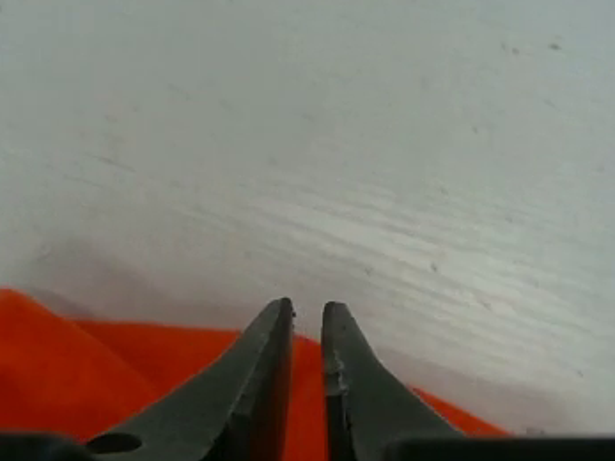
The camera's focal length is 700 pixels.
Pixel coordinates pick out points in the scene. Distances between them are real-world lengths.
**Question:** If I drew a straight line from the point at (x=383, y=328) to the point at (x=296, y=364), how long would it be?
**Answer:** 1.4 inches

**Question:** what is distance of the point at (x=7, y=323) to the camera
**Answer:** 9.1 inches

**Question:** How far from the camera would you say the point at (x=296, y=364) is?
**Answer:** 9.9 inches

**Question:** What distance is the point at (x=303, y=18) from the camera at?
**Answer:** 10.6 inches

